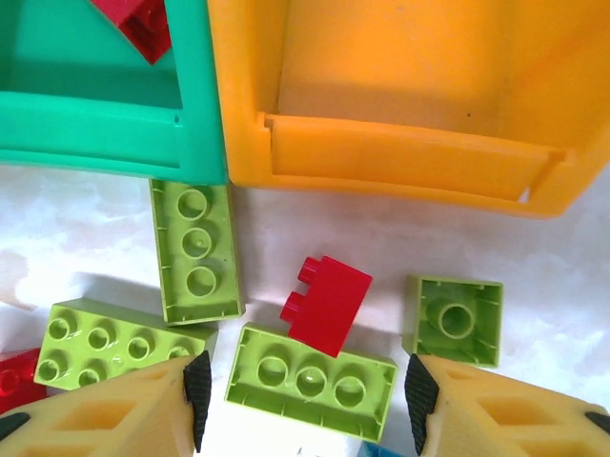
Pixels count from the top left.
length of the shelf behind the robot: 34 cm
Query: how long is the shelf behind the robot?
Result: the shelf behind the robot is 34 cm long.
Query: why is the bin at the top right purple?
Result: it's not purple, it's orange
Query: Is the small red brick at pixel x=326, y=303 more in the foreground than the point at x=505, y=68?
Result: Yes.
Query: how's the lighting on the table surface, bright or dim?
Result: bright, a bit washed out
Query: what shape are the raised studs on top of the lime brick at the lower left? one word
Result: round
